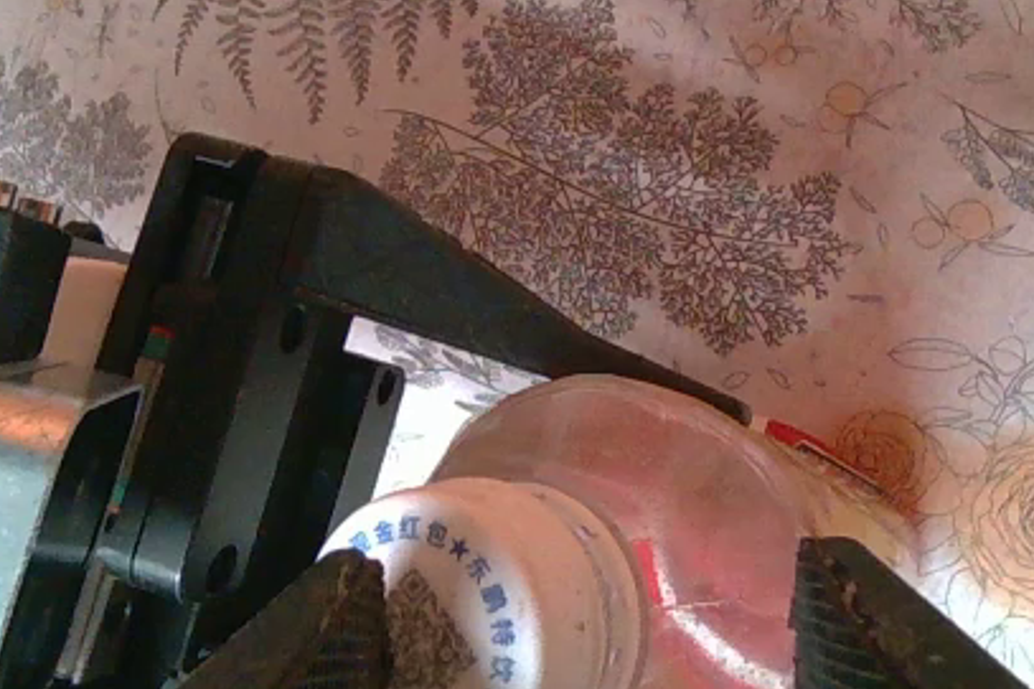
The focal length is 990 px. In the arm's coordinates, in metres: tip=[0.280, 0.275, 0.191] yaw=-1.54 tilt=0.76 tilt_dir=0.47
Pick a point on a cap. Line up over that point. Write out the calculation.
Cap: pixel (483, 636)
Spot straight below the gripper: (628, 581)
Gap right in the picture ≈ -0.010 m
Gap up in the picture ≈ -0.004 m
Picture right, in the arm's axes = (cos(yaw), sin(yaw)) = (cos(-1.54), sin(-1.54)) = (0.031, -1.000)
Picture up, in the arm's axes = (-sin(yaw), cos(yaw)) = (1.000, 0.031)
Move = gap right · picture right + gap up · picture up = -0.010 · (0.031, -1.000) + (-0.004) · (1.000, 0.031) = (-0.004, 0.010) m
Target = tip + move = (0.280, 0.275) + (-0.004, 0.010) = (0.276, 0.285) m
Distance to move = √((-0.004)² + 0.010²) = 0.011 m
Lined up before moving (within 0.02 m)? 0.011 < 0.02, so yes
